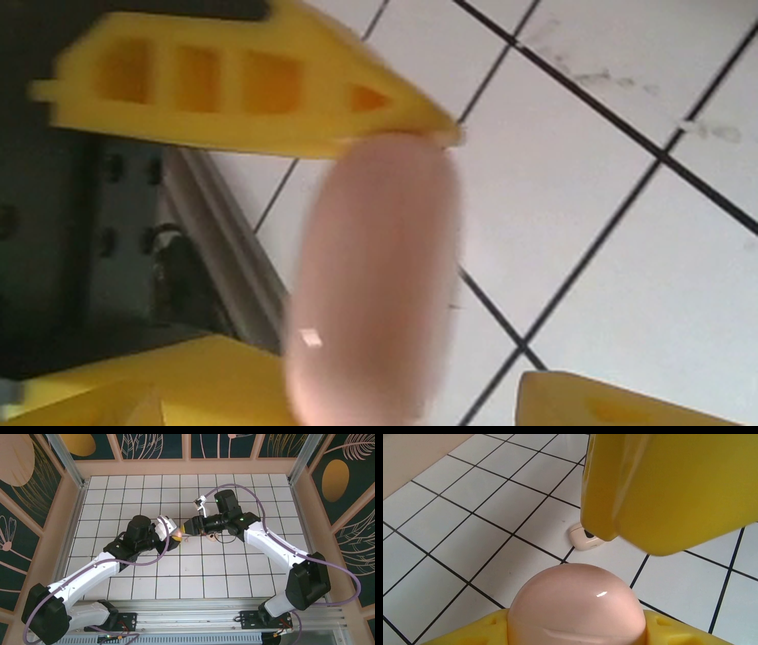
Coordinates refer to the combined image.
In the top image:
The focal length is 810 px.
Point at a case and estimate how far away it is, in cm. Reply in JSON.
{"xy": [375, 294], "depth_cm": 10.6}
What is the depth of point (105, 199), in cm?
16.8
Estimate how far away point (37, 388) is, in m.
0.12
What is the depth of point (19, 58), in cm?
13.3
